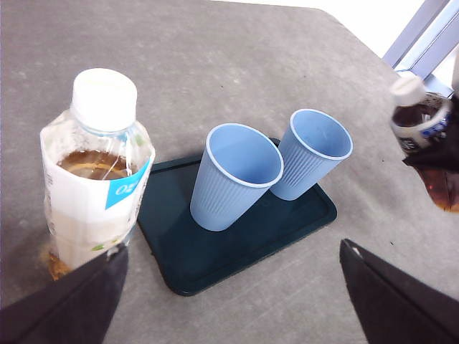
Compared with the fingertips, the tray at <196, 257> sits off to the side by 4.2 centimeters to the left.
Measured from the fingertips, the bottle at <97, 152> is 10.1 centimeters away.
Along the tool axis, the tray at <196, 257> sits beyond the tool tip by 19.3 centimeters.
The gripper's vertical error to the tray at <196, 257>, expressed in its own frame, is 13.9 centimeters down.
